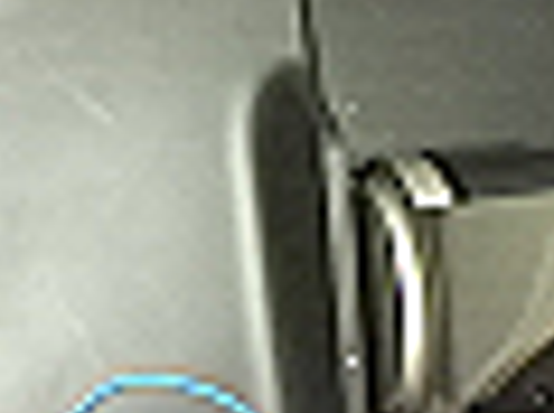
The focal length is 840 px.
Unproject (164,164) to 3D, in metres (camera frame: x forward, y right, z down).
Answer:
(0.397, -0.050, -0.019)

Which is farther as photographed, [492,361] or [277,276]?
[277,276]

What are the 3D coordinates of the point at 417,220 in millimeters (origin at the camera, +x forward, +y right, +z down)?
(325, 55, 6)

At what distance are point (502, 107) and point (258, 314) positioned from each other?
19.3cm

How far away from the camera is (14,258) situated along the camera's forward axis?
14.79 inches

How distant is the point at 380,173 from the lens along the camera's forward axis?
0.360 m

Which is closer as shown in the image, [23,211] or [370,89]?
[23,211]

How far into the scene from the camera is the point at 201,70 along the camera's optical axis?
16.20 inches

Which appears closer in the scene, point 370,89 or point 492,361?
point 492,361

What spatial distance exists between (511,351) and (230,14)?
0.755 feet

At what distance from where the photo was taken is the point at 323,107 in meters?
0.389

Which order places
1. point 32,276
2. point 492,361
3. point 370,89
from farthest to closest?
point 370,89 → point 32,276 → point 492,361

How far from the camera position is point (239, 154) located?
1.324 feet

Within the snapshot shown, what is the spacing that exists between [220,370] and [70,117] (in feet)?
0.435

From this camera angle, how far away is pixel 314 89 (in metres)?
0.404

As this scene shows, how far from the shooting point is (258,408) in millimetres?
380

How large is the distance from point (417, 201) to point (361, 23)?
6.89 inches

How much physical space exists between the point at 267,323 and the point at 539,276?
16.4cm

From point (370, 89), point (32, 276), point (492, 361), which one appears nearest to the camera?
point (492, 361)

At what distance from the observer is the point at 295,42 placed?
0.424 m

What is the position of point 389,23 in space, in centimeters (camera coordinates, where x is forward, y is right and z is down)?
(47.3, 6.4, -10.2)

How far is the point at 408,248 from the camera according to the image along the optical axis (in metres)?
0.324

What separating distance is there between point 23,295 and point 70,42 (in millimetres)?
118
